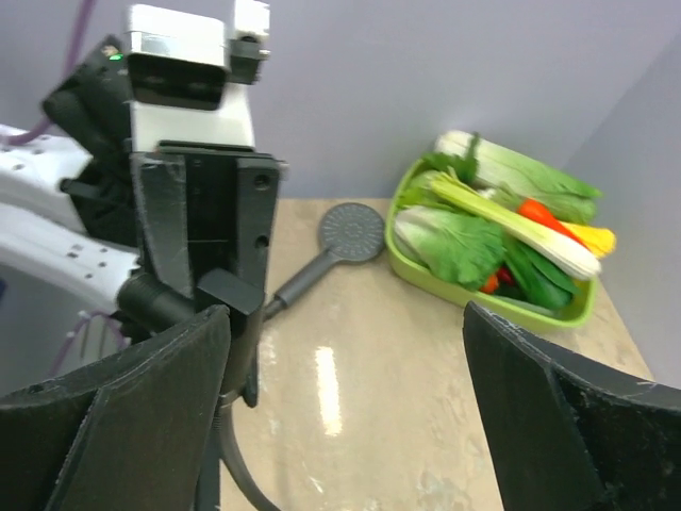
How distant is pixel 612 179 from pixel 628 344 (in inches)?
11.93

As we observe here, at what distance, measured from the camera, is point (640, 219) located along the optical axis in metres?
0.725

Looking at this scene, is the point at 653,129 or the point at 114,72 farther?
the point at 653,129

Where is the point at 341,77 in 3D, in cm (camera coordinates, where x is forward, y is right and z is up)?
(63.1, -1.2, 28.0)

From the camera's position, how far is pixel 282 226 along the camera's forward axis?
74.7cm

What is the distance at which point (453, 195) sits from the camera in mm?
650

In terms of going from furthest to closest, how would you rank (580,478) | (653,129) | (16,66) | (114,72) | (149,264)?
(653,129), (16,66), (114,72), (149,264), (580,478)

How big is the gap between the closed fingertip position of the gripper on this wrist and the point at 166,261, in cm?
10.1

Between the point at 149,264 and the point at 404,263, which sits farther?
the point at 404,263

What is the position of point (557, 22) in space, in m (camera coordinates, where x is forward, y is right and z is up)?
(0.611, 0.308, 0.353)

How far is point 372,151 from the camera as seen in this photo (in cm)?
76.5

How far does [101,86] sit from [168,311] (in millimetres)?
156

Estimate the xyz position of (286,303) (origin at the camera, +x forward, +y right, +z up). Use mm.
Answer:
(633, -94, -63)

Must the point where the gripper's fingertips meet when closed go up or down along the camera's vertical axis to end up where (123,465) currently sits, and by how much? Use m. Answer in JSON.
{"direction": "down", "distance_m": 0.021}

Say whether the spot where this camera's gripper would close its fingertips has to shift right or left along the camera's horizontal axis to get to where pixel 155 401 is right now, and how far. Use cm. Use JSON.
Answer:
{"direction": "left", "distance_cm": 4.1}

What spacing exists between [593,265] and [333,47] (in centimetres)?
50.8

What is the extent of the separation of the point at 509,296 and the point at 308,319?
0.328m

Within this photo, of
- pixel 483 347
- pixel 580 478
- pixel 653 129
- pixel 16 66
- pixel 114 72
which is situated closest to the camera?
pixel 580 478

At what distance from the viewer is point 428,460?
0.566 m

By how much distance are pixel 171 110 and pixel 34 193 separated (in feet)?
0.603

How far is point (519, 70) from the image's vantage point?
671 mm

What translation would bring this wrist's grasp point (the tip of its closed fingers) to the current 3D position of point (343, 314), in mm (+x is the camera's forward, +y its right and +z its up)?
(519, -8, -66)

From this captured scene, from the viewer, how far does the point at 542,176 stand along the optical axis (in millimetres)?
720

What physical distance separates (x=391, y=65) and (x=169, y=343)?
624 millimetres

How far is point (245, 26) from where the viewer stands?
196mm

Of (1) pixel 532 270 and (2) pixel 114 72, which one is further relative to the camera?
(1) pixel 532 270

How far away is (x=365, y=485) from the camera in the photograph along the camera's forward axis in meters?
0.536
